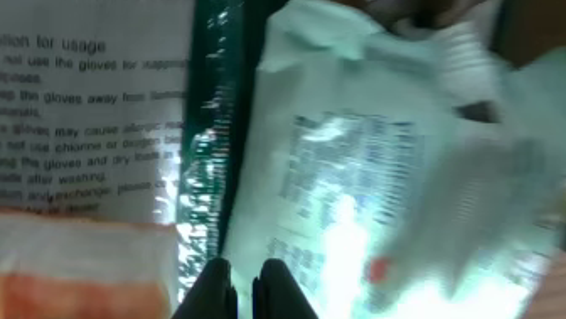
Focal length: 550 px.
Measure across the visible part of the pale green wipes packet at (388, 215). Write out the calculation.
Real size ≈ 7.1 cm
Edges: (239, 188), (557, 246)
Size in pixels = √((557 − 239)² + (246 − 188)²) = 323 px
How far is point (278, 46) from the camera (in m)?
0.102
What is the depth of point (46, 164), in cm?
11.5
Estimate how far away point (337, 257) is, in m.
0.105
